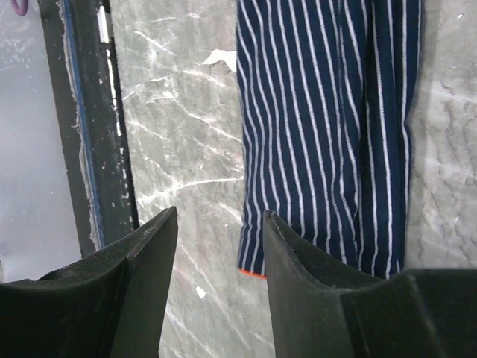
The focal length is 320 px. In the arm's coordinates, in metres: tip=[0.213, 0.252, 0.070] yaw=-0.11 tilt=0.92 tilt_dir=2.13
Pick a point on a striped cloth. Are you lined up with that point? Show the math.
Striped cloth: pixel (328, 51)
Spot straight below the gripper: (259, 203)
Error right in the picture ≈ 0.028 m
Error up in the picture ≈ 0.076 m
Picture right, in the arm's axes = (cos(yaw), sin(yaw)) = (cos(-0.11), sin(-0.11)) = (0.994, -0.110)
Picture up, in the arm's axes = (-sin(yaw), cos(yaw)) = (0.110, 0.994)
Move = error right × picture right + error up × picture up = 0.028 × (0.994, -0.110) + 0.076 × (0.110, 0.994) = (0.036, 0.072) m
Target = tip + move = (0.213, 0.252) + (0.036, 0.072) = (0.249, 0.324) m
Distance to move = √(0.036² + 0.072²) = 0.080 m
Lined up (within 0.02 m)? 0.080 ≥ 0.02, so no
